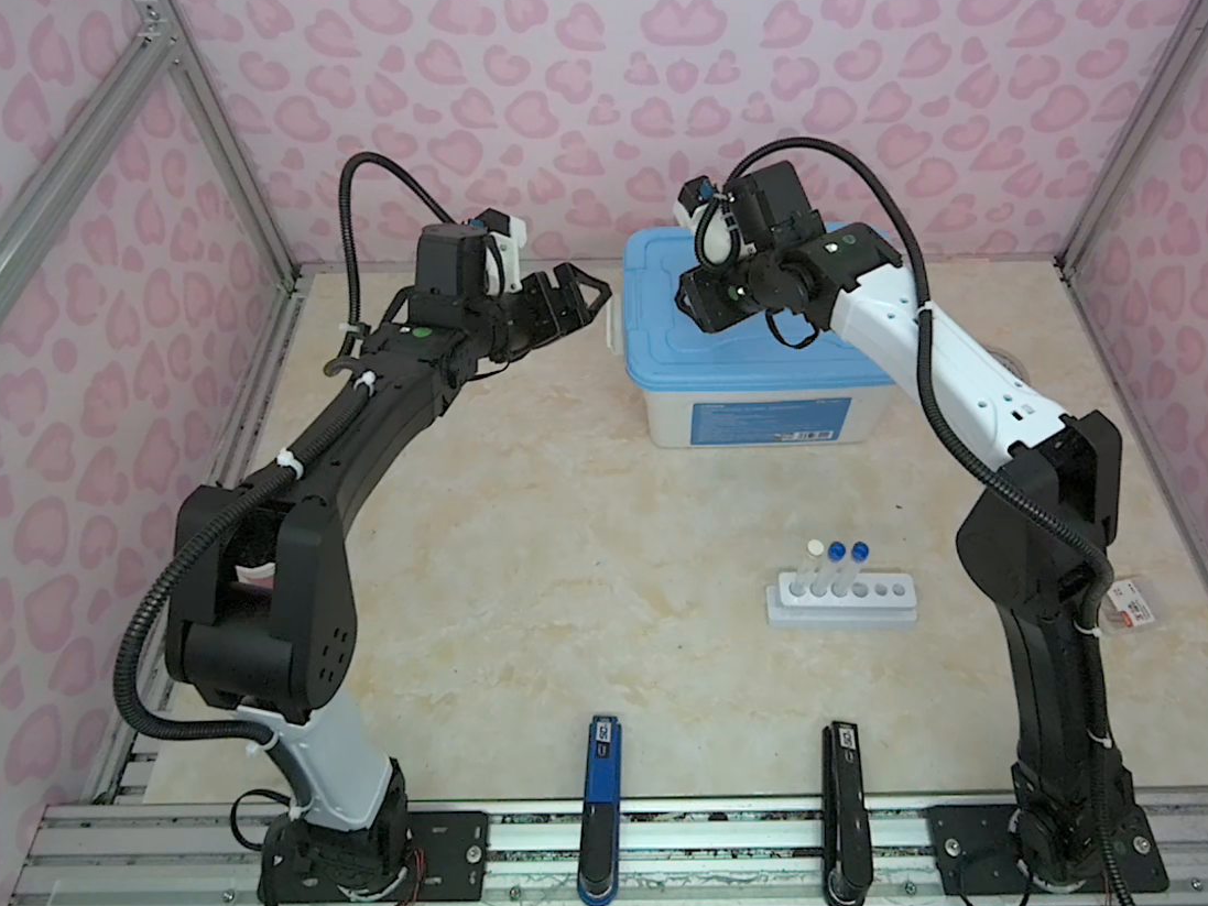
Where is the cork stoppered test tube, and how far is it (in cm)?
(815, 548), 76.9 cm
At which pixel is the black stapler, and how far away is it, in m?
(847, 873), 0.689 m
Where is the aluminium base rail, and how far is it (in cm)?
(99, 859), 76.2 cm
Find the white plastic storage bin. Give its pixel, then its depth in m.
(824, 416), 0.956 m
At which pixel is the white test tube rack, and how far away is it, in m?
(875, 599), 0.858 m
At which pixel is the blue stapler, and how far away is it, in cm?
(601, 806), 76.3 cm
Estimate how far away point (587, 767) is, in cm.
77.5
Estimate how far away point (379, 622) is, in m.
0.893
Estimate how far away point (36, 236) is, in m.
0.724
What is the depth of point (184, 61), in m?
0.969
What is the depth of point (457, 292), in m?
0.706
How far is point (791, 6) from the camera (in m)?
0.974
